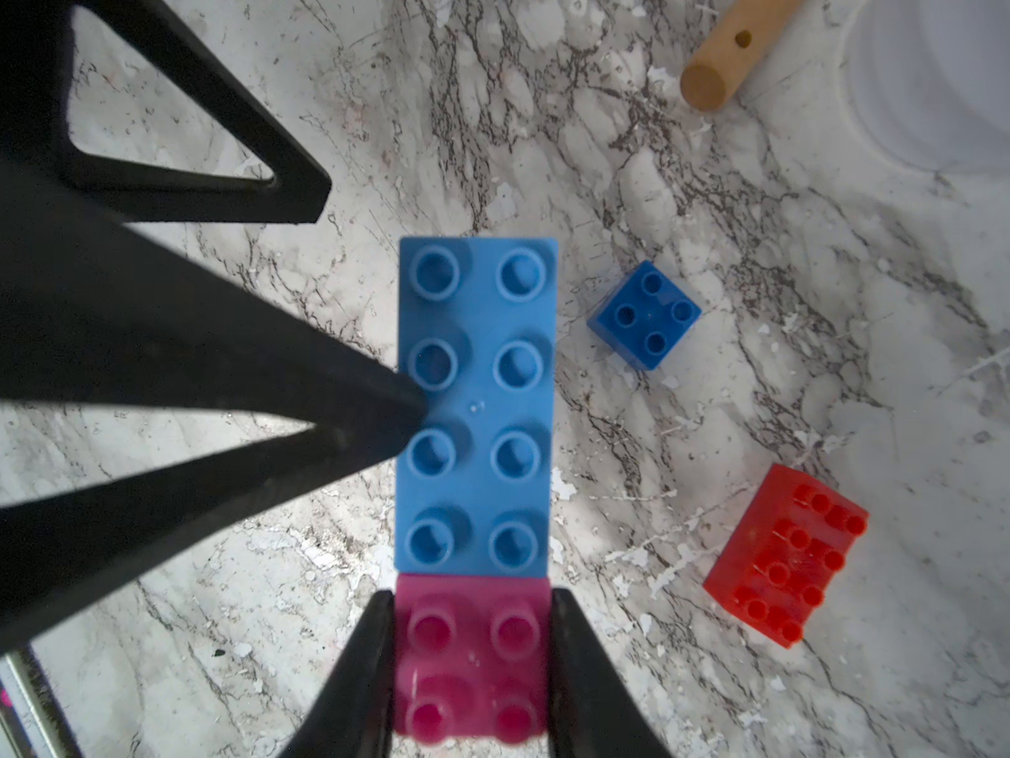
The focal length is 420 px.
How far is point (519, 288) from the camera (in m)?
0.079
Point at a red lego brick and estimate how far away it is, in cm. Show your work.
Location: (796, 532)
Opposite edges: (745, 622), (825, 486)
Apparent span = √((825 − 745)² + (622 − 486)²) = 158 px
True span ≈ 6.1 cm
Distance from the camera = focal length × true span ÷ apparent span = 420 × 6.1 ÷ 158 = 16.2 cm
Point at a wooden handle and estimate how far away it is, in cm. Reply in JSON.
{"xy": [745, 33], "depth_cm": 16.7}
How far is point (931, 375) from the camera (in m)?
0.191
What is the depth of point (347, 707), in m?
0.064
